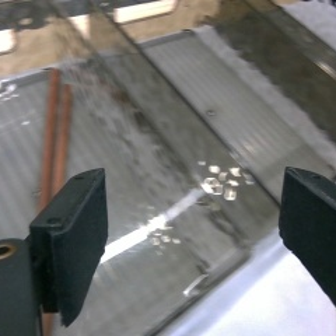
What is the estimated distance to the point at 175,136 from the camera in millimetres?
249

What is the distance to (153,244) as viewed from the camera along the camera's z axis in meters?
0.23

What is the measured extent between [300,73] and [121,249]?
23.8 centimetres

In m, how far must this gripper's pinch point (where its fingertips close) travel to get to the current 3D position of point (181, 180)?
0.09

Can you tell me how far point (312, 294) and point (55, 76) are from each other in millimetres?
301

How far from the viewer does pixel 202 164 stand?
0.771ft

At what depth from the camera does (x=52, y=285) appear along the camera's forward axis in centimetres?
6.8

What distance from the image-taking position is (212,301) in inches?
8.72

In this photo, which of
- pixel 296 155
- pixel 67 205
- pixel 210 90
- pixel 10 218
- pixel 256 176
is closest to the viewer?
pixel 67 205

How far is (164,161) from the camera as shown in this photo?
0.21 metres

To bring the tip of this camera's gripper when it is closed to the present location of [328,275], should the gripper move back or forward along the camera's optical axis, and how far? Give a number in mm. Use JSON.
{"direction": "back", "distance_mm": 36}

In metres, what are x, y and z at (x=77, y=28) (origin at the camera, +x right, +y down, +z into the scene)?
(-0.071, -0.110, 0.240)

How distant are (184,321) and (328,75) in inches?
9.68

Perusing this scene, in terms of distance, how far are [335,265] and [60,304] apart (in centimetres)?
6.7

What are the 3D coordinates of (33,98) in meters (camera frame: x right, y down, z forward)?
(-0.127, -0.065, 0.287)

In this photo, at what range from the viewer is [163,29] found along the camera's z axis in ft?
1.22

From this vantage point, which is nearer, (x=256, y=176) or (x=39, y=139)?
(x=256, y=176)

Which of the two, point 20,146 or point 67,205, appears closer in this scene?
point 67,205

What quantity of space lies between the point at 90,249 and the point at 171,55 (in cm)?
32.1

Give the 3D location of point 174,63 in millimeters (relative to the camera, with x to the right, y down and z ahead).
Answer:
(7, -122, 354)

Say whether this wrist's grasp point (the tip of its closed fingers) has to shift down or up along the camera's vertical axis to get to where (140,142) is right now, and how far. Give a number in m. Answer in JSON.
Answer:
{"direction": "up", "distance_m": 0.027}

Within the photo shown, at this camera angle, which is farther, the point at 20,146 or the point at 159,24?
the point at 159,24

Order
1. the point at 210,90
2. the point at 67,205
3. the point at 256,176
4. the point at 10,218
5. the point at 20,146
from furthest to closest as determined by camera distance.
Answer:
the point at 210,90 > the point at 20,146 > the point at 10,218 > the point at 256,176 > the point at 67,205

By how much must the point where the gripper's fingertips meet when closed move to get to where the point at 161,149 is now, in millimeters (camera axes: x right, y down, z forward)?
(-15, -20, 91)

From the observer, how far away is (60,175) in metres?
0.24

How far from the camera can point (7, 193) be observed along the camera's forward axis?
9.16 inches

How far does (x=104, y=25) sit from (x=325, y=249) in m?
0.26
